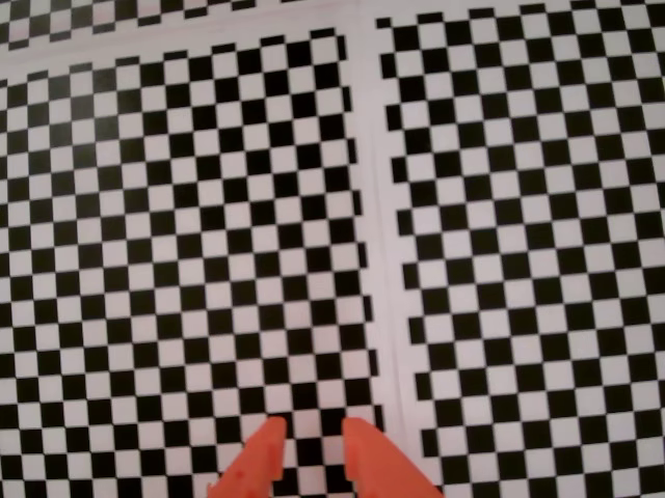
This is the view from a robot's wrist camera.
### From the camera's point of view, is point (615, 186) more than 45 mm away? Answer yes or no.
Yes.

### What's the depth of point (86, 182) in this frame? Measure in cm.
10.4 cm.

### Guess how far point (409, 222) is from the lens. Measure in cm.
9.8 cm.

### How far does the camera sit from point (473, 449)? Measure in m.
0.097 m.

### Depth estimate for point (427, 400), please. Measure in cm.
9.8 cm.

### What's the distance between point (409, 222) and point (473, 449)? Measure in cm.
6.3 cm.

